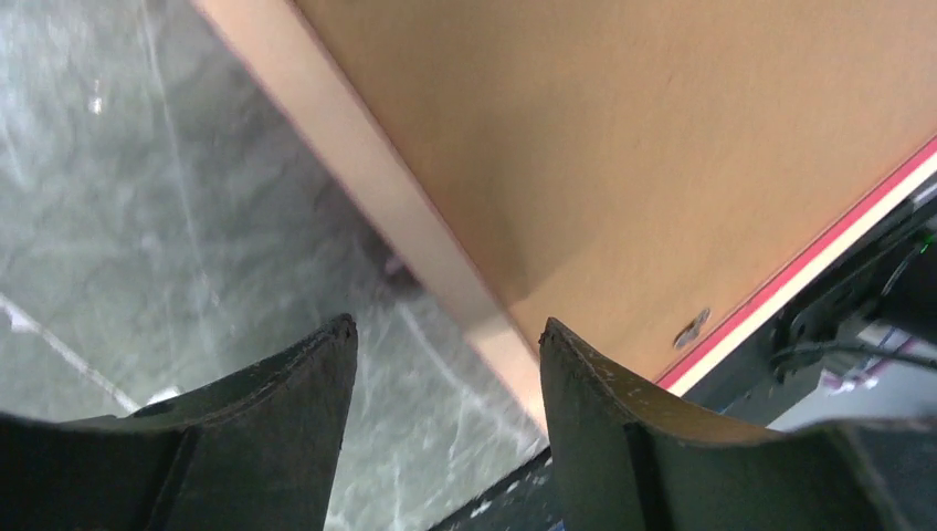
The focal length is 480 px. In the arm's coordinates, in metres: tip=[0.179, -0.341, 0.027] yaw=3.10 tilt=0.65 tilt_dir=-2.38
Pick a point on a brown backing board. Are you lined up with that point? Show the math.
Brown backing board: at (639, 141)
Where the gripper would land if lowered vertically: (427, 302)
Gap right in the image ≈ 0.073 m
Gap up in the image ≈ 0.051 m
Image right, in the arm's axes = (cos(yaw), sin(yaw)) = (cos(3.10), sin(3.10)) = (-0.999, 0.042)
Image up, in the arm's axes = (-sin(yaw), cos(yaw)) = (-0.042, -0.999)
Move = gap right × image right + gap up × image up = 0.073 × (-0.999, 0.042) + 0.051 × (-0.042, -0.999) = (-0.075, -0.048) m
New position = tip + move = (0.179, -0.341) + (-0.075, -0.048) = (0.104, -0.389) m
Length of the move = √((-0.075)² + (-0.048)²) = 0.089 m
Lined up (within 0.02 m)? 0.089 ≥ 0.02, so no
